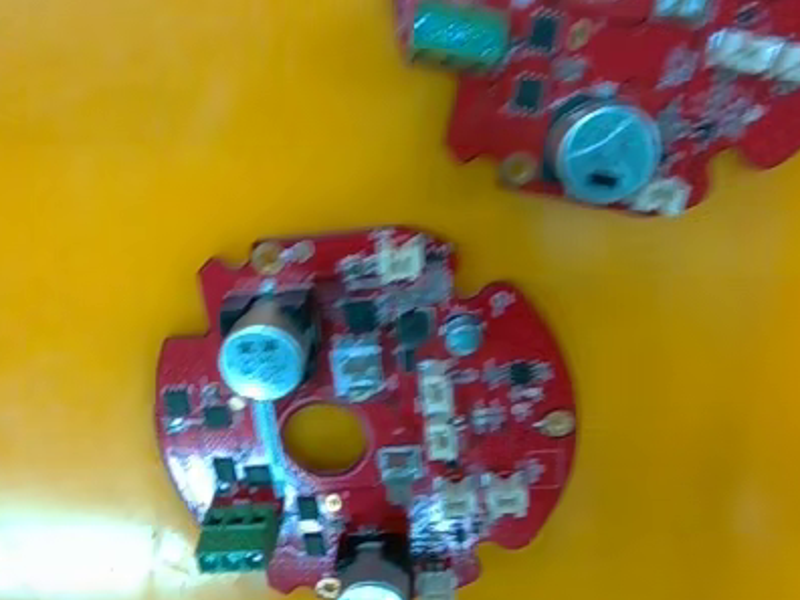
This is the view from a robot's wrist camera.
What would a ruler say the green terminal block at x=437, y=29 is, lengthwise? Answer: 0.6 in
Along the viewing direction, how far away is the circuit board at x=461, y=425? Answer: 6.8 in
